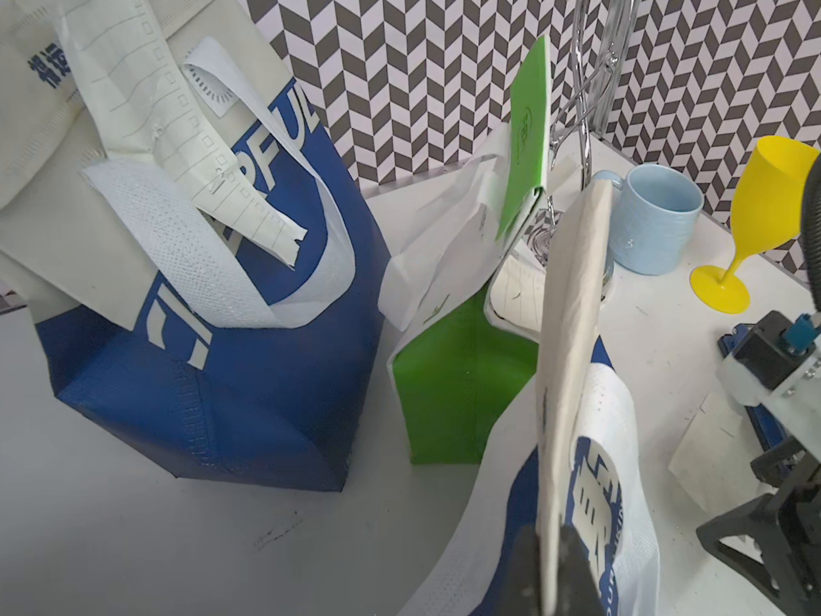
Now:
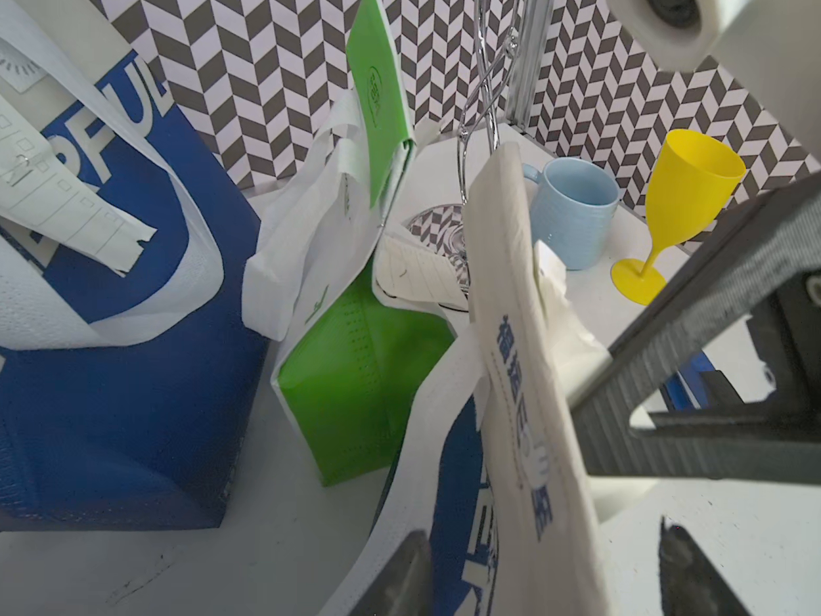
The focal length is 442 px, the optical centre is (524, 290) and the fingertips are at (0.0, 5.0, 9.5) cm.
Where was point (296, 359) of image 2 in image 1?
[411, 350]
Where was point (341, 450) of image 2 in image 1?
[432, 435]
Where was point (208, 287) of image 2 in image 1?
[343, 282]
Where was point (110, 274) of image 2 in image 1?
[282, 267]
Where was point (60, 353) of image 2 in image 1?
[247, 331]
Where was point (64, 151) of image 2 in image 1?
[245, 164]
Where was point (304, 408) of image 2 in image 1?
[408, 392]
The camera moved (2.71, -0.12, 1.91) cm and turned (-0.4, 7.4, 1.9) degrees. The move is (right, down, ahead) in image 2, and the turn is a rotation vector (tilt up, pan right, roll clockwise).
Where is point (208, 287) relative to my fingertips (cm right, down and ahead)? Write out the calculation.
In image 1: (343, 282)
Lens distortion: small
With the camera's turn undone = (343, 282) rotated by (0.4, -7.4, -1.9) degrees = (272, 286)
Disparity in x = 272 - 208 = 64 px
Pixels from centre = 272 - 524 = -252 px
Depth = (focal length × move right - pixels from centre × move ahead) / disparity = (442 × 2.71 - (-252) × 1.91) / 64 = (1197.82 - (-481.32)) / 64 = 1679.14 / 64 = 26.2 cm
Right of the camera ≈ -18.9 cm
Down from the camera ≈ -0.2 cm
Offset = (right, down, depth) - fingertips = (-18.9, -0.2, 26.2) - (0.0, 5.0, 9.5) = (-18.9, -5.2, 16.7) cm
Between the fingers? no
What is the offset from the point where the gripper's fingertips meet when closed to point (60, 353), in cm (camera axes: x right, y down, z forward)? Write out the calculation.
In image 1: (247, 331)
Lens distortion: small
With the camera's turn undone = (247, 331) rotated by (0.4, -7.4, -1.9) degrees = (162, 343)
Disparity in x = 162 - 60 = 102 px
Pixels from centre = 162 - 524 = -362 px
Depth = (focal length × move right - pixels from centre × move ahead) / disparity = (442 × 2.71 - (-362) × 1.91) / 102 = (1197.82 - (-691.42)) / 102 = 1889.24 / 102 = 18.5 cm
Right of the camera ≈ -19.6 cm
Down from the camera ≈ 2.4 cm
Offset = (right, down, depth) - fingertips = (-19.6, 2.4, 18.5) - (0.0, 5.0, 9.5) = (-19.6, -2.6, 9.0) cm
Between the fingers? no
